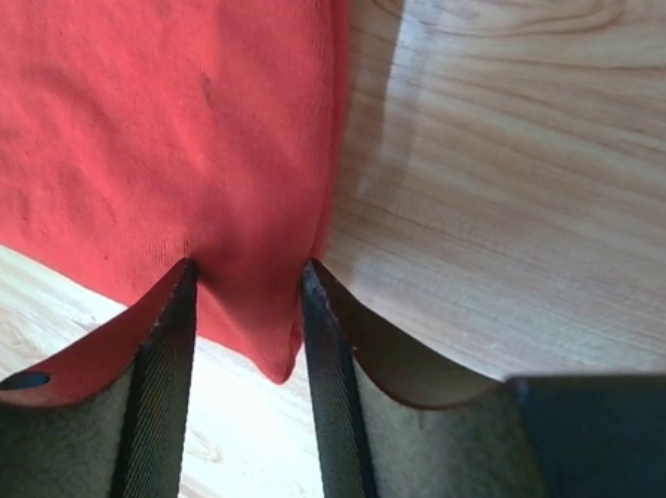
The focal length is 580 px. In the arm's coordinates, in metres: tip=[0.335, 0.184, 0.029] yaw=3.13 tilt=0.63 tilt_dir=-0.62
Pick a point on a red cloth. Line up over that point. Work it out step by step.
Red cloth: pixel (75, 42)
Going straight down, the gripper lands at: (249, 274)
Error right in the picture ≈ -0.049 m
Error up in the picture ≈ 0.054 m
Picture right, in the arm's axes = (cos(yaw), sin(yaw)) = (cos(3.13), sin(3.13)) = (-1.000, 0.012)
Picture up, in the arm's axes = (-sin(yaw), cos(yaw)) = (-0.012, -1.000)
Move = error right × picture right + error up × picture up = -0.049 × (-1.000, 0.012) + 0.054 × (-0.012, -1.000) = (0.048, -0.055) m
Target = tip + move = (0.335, 0.184) + (0.048, -0.055) = (0.383, 0.129) m
Distance to move = √(0.048² + (-0.055)²) = 0.073 m
Lined up before moving (within 0.02 m)? 0.073 ≥ 0.02, so no
